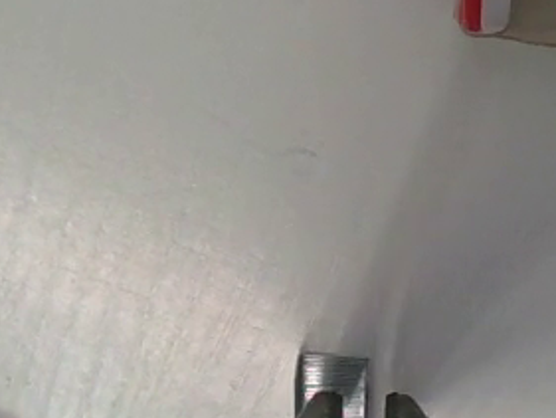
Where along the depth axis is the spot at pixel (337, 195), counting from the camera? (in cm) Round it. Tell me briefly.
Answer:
Seen from the camera, the spot at pixel (337, 195) lies at a depth of 14 cm.
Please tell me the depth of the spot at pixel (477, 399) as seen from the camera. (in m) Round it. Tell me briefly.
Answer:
Measured from the camera, the spot at pixel (477, 399) is 0.15 m away.
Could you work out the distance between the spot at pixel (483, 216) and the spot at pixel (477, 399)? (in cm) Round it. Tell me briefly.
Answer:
distance from the spot at pixel (483, 216) to the spot at pixel (477, 399) is roughly 4 cm
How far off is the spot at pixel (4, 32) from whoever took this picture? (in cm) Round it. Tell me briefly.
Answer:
Seen from the camera, the spot at pixel (4, 32) lies at a depth of 13 cm.
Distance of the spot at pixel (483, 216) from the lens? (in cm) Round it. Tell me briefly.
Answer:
Measured from the camera, the spot at pixel (483, 216) is 13 cm away.
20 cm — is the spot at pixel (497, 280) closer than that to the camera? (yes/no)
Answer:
Yes.
